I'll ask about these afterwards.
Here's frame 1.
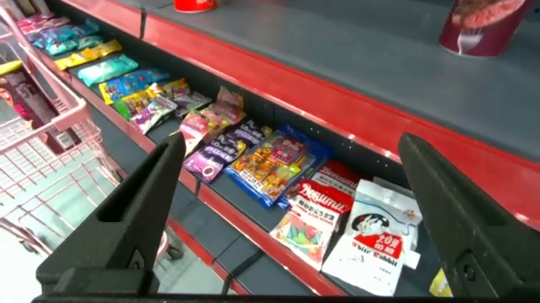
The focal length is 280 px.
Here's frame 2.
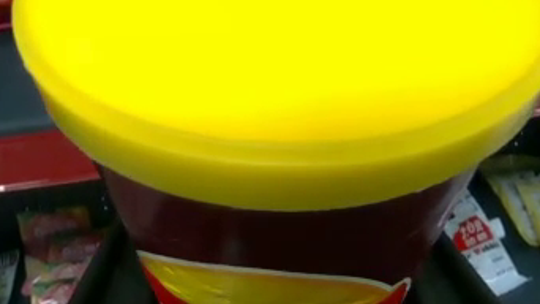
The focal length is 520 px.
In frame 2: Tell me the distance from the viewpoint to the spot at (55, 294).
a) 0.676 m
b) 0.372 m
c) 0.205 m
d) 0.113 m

a

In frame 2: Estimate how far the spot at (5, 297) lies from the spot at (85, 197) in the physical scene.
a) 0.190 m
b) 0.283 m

a

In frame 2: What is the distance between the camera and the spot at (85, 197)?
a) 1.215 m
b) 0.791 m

b

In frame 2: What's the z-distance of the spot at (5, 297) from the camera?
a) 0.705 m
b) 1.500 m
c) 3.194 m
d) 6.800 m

a

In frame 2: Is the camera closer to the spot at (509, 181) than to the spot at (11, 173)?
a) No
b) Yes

a

